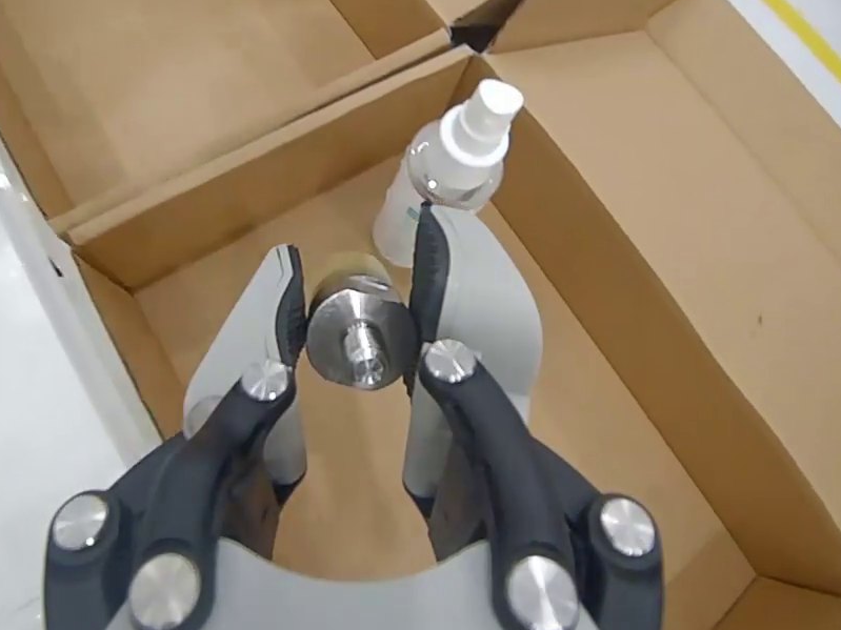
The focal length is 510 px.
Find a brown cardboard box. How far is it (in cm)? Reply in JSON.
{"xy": [765, 359], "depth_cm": 23.6}
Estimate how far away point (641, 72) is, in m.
0.337
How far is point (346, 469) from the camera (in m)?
0.249
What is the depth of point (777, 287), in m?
0.275
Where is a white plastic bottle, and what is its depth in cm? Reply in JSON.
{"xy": [452, 162], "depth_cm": 18.4}
